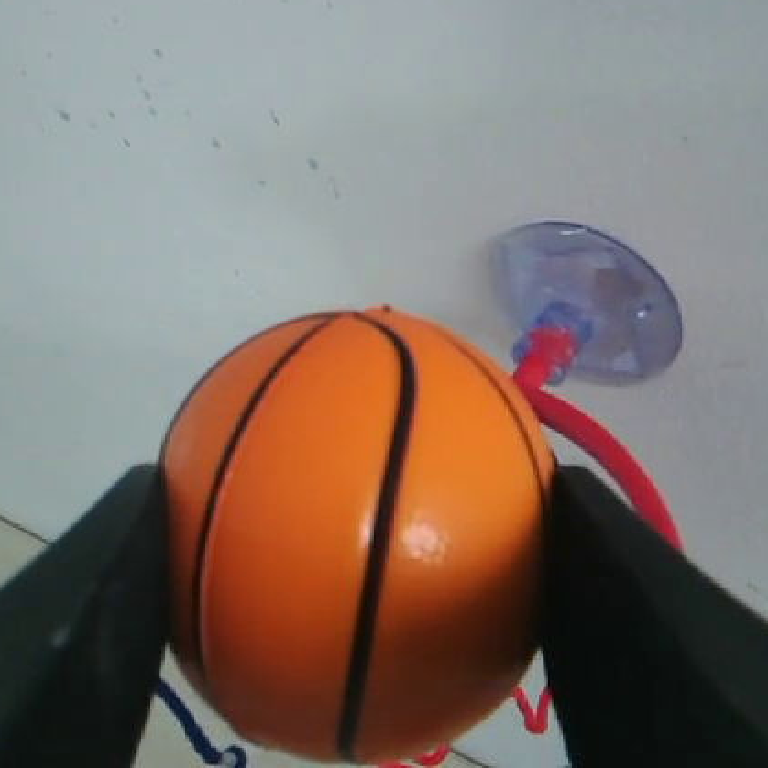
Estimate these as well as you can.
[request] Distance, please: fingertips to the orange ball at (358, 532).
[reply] roughly 25 mm
